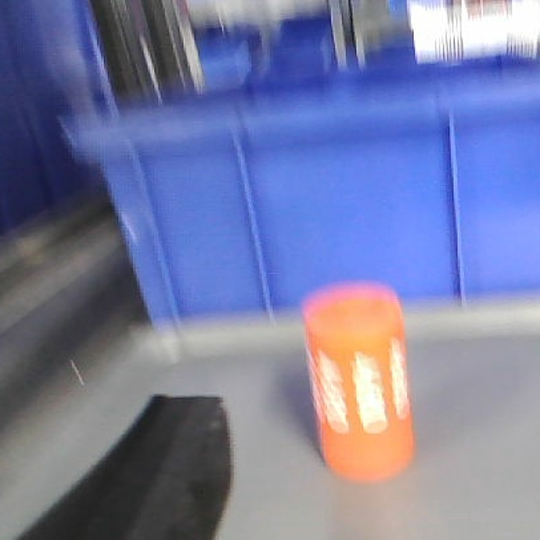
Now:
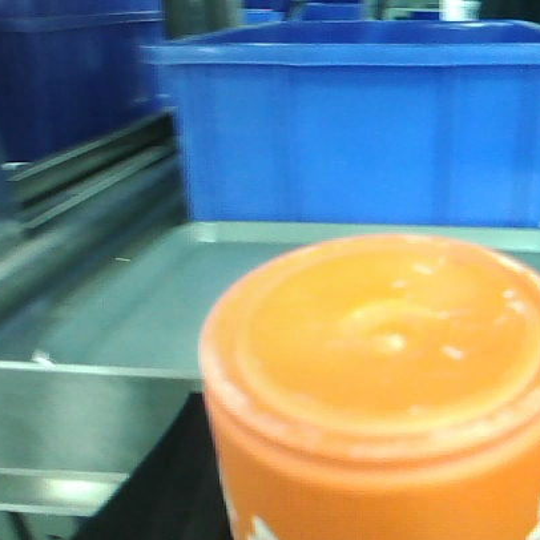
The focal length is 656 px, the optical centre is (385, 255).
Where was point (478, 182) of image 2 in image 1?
[498, 248]
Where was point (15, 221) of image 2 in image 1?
out of view
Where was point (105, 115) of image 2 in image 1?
[52, 197]
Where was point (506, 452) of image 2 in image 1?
moved
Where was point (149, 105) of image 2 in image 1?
hidden
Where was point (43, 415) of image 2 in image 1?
out of view
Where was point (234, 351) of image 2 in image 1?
moved
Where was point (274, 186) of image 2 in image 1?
[249, 281]
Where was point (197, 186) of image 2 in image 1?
[155, 292]
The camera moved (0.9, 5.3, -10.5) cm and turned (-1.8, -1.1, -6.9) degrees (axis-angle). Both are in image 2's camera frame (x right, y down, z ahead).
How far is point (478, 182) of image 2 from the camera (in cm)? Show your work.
Same point in image 1: (498, 248)
Lens distortion: small
Corrected for the turn = (498, 248) rotated by (1.8, 1.1, 6.9) degrees = (512, 242)
Shift in y = 242 - 182 = 60 px
Pixels from centre = 242 - 255 = -13 px
Depth = (focal length * move down - pixels from centre * move ahead) / shift = (656 * 5.3 - (-13) * (-10.5)) / 60 = (3476.8 - 136.5) / 60 = 3340.3 / 60 = 55.7 cm
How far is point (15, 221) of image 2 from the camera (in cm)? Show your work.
Same point in image 1: out of view, so can't triangulate
Estimated depth: about 49.5 cm
